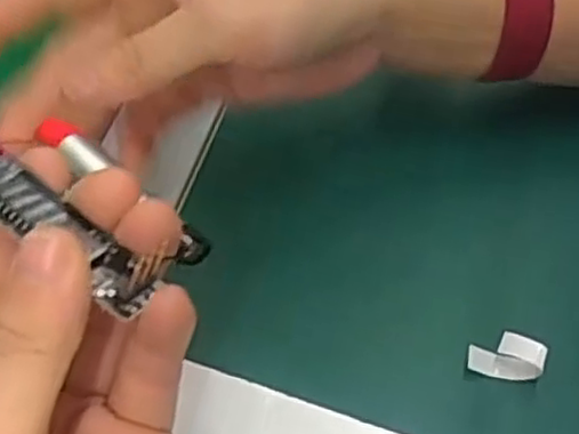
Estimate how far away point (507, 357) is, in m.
0.258
